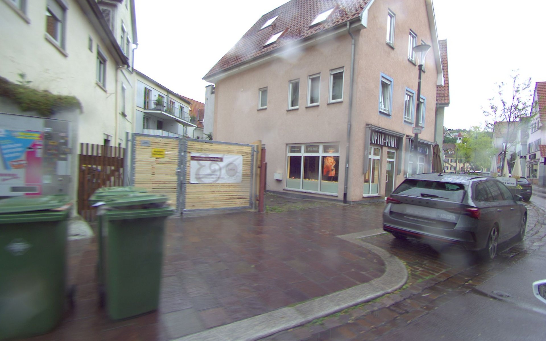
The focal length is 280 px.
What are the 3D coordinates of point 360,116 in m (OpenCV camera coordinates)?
(3.28, -2.07, 10.72)

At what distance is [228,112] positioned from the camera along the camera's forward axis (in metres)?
16.3

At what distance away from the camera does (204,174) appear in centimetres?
733

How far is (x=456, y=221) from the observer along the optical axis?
4578mm

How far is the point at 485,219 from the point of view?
14.8 ft

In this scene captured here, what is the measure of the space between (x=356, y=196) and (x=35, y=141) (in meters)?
9.48

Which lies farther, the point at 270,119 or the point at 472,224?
the point at 270,119

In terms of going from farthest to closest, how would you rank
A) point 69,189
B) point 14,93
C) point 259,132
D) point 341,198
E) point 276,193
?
point 259,132, point 276,193, point 341,198, point 69,189, point 14,93

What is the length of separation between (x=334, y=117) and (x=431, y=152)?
34.1 feet

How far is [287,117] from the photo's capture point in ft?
41.9

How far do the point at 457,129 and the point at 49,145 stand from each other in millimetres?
34275

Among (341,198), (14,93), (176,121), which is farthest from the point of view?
(176,121)

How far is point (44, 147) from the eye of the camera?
4536 millimetres

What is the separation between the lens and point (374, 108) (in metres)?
11.5

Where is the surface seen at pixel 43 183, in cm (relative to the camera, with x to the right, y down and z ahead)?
(-376, 18, 454)

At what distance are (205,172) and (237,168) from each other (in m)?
0.95

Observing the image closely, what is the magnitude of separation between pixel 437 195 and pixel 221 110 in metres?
13.9

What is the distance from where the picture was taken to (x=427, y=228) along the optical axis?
4.80 meters

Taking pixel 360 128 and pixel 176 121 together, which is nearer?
pixel 360 128

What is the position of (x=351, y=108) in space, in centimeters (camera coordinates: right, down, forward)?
(284, -227, 1039)

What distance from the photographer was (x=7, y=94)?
4375 millimetres

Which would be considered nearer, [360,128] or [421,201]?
[421,201]

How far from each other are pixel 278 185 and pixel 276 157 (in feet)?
4.22
